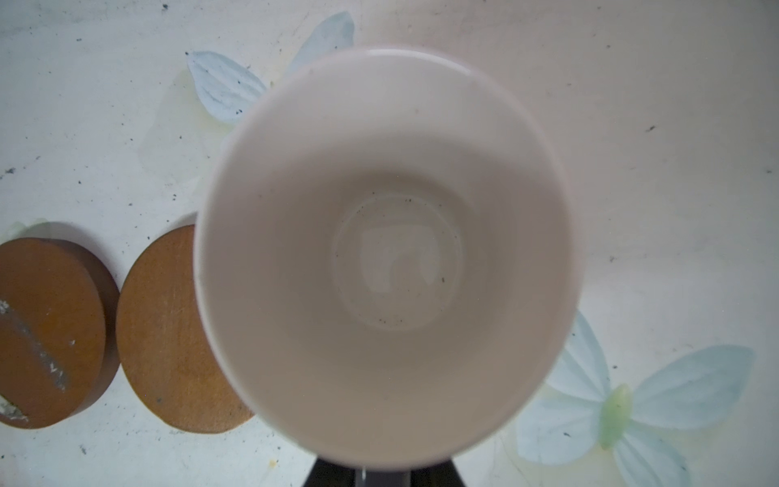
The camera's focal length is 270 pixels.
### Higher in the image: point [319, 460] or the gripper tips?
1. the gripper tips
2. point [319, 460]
1

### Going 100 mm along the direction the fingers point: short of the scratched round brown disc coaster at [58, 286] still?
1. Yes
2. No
2

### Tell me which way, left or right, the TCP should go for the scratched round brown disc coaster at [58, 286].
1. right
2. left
2

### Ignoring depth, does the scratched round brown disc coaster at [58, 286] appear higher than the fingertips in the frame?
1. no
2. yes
2

